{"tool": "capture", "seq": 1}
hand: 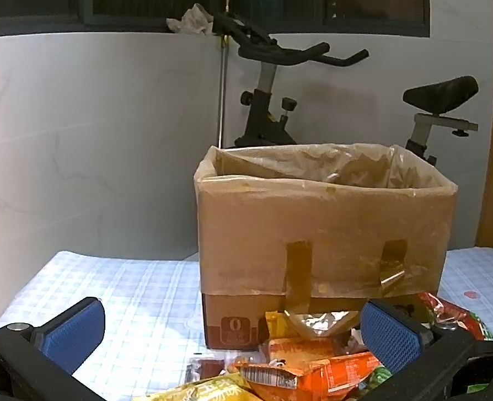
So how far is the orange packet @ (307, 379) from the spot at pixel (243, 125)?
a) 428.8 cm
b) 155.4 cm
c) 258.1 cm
b
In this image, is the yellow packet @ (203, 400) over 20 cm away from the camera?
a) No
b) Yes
b
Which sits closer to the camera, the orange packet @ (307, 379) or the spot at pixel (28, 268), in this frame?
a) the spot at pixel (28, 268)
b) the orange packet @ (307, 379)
b
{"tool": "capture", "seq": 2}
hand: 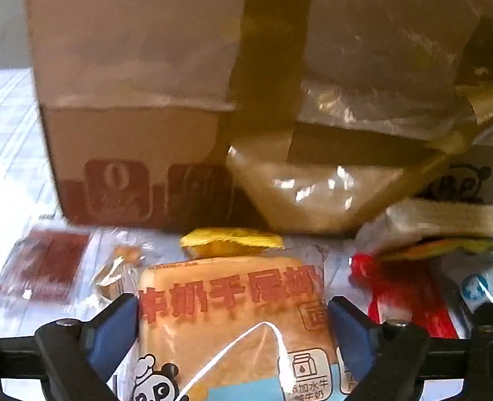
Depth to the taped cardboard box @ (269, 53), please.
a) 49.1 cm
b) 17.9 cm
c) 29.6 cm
b
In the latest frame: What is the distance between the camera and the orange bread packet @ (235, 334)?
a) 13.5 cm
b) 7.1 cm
a
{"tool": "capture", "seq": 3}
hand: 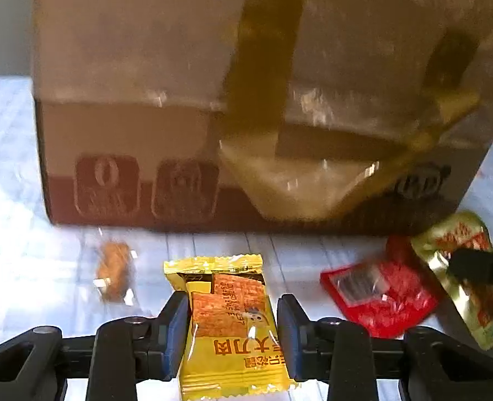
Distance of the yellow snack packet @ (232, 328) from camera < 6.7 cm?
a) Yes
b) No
b
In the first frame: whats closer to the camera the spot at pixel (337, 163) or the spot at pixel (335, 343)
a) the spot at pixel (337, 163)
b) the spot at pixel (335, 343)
b
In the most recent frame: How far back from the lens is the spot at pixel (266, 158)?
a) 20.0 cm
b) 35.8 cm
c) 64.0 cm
a
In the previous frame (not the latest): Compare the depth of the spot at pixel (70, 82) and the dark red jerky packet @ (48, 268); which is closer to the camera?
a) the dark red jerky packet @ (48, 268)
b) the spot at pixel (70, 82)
b
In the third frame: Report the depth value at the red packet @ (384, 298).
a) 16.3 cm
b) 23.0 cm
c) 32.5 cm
b
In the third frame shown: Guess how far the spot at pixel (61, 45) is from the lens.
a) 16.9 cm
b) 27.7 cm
a
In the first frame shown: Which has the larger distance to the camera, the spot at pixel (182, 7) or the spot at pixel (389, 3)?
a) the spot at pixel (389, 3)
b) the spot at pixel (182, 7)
b
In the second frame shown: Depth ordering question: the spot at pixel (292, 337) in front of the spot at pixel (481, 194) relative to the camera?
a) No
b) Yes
b
